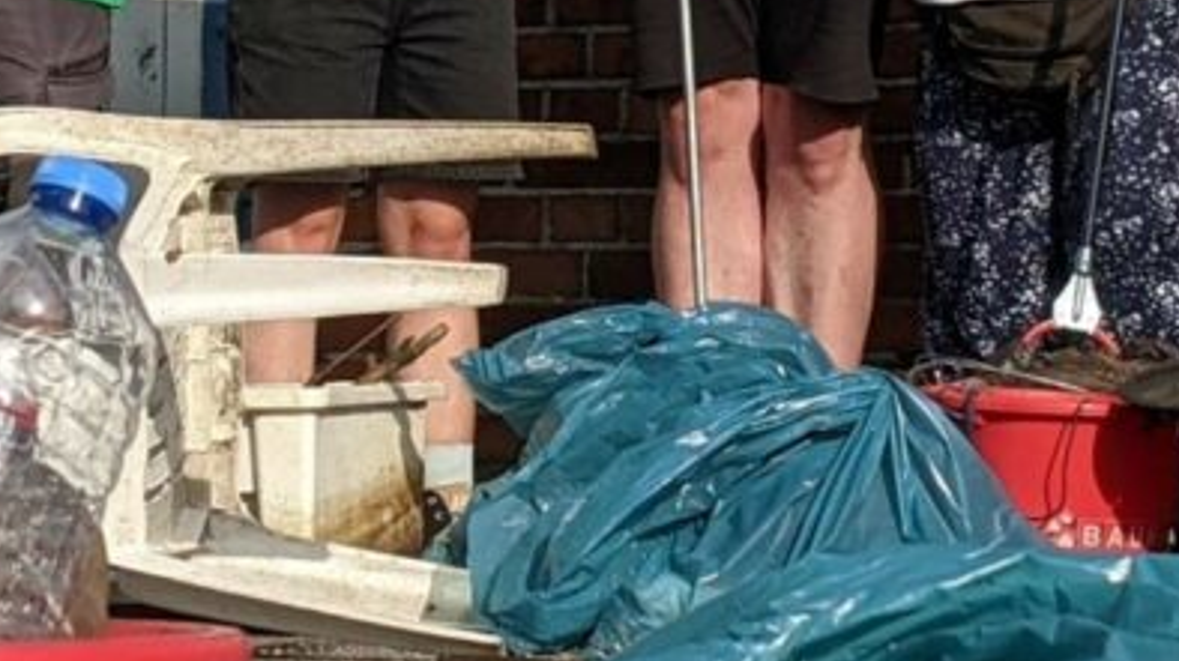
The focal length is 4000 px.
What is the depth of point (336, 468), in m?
5.637
